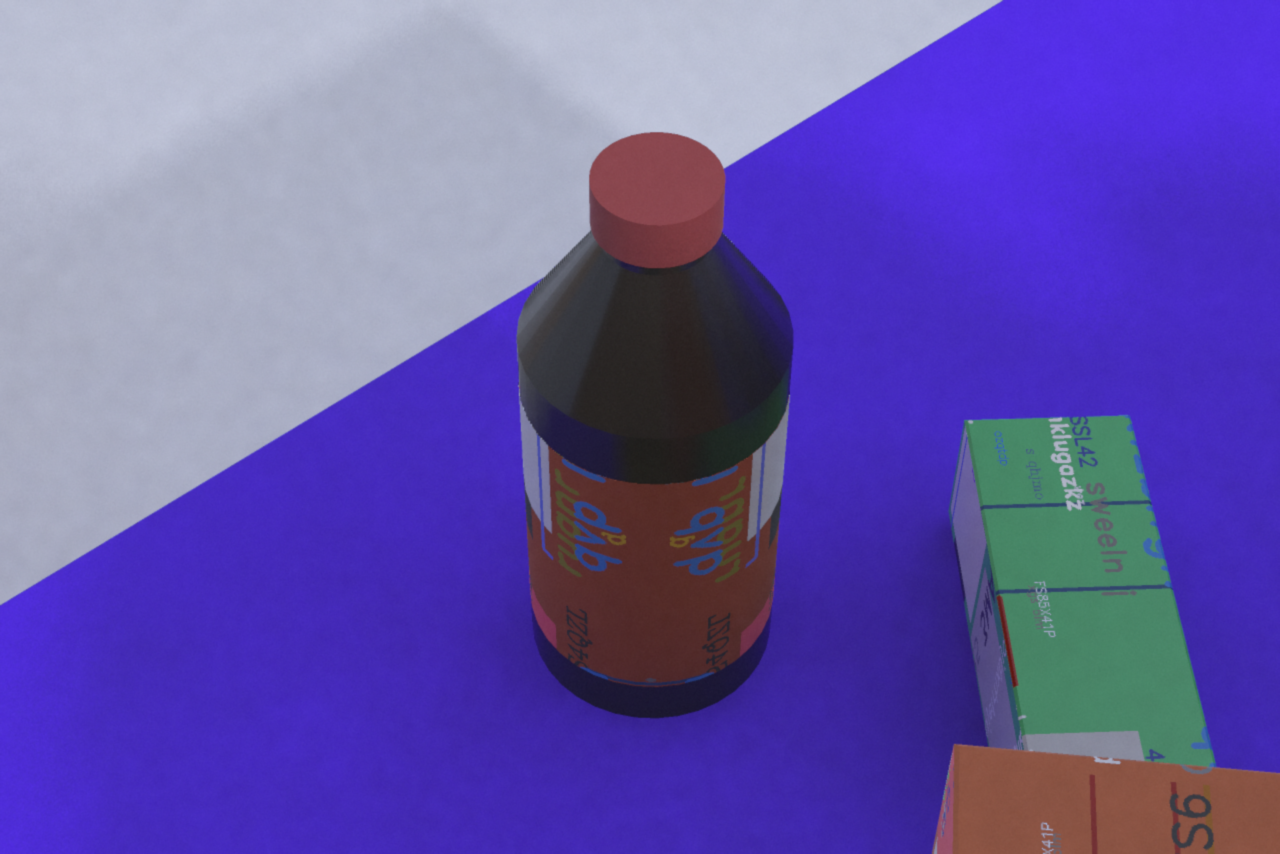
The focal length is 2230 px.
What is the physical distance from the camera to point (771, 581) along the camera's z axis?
1.912ft

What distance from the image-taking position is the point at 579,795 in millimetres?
576

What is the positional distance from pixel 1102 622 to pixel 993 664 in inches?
1.21

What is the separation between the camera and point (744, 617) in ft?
1.883

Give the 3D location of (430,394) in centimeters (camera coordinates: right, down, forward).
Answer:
(-6.3, -1.0, 66.6)

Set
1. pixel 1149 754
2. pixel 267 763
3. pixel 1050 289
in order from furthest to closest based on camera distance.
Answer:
pixel 1050 289 → pixel 267 763 → pixel 1149 754

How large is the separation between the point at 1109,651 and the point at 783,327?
0.390ft

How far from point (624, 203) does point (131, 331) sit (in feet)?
4.050

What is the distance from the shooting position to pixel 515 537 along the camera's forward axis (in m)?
0.631

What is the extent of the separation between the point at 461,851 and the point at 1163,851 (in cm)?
25.5

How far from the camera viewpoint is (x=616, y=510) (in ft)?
1.727

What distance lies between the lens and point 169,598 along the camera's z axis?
617 millimetres

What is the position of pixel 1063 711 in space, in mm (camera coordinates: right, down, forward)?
(103, 69, 542)

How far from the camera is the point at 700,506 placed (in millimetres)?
526

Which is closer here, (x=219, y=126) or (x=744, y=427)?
(x=744, y=427)

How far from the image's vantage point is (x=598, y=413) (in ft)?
1.659

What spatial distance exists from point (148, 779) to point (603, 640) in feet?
0.408

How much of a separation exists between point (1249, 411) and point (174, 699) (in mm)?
323

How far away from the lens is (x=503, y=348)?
67.9 centimetres

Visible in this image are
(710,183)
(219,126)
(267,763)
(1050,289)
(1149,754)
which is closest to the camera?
(710,183)

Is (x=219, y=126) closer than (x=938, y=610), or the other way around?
(x=938, y=610)

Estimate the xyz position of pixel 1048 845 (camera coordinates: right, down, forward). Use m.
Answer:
(0.064, 0.065, 0.349)
